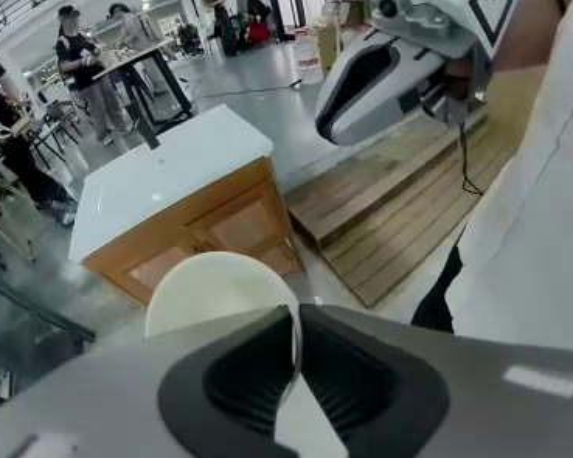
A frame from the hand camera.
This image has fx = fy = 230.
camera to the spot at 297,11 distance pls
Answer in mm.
roughly 2881 millimeters
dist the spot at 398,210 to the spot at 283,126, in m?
roughly 1.013 meters
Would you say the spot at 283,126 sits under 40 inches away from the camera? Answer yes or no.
no
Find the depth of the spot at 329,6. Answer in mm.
roughly 1746 millimeters
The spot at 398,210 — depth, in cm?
roughly 116.9 centimeters
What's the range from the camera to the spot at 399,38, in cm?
roughly 14.7 centimeters
